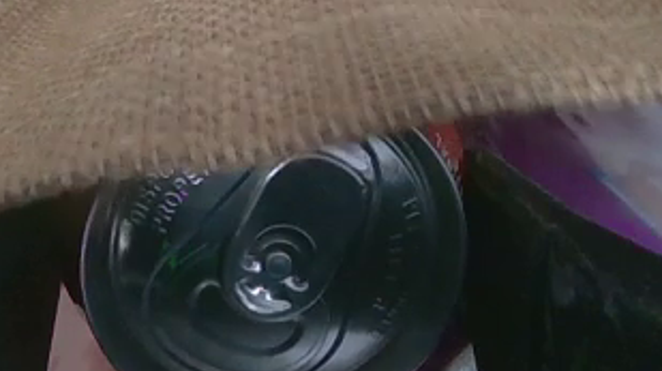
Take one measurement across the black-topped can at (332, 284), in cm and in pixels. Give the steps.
Physical span ≈ 5.4 cm
Edges: (92, 327), (462, 262)
Span in pixels = sqrt((462 - 92)^2 + (327 - 262)^2) = 376 px
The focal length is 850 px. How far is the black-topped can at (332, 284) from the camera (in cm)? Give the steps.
Depth = focal length * physical span / span in pixels = 850 * 5.4 / 376 = 12.2 cm
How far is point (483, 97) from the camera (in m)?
0.096
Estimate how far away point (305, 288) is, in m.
0.118
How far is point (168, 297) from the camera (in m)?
0.117
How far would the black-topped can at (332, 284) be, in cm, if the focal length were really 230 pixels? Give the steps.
Depth = focal length * physical span / span in pixels = 230 * 5.4 / 376 = 3.3 cm
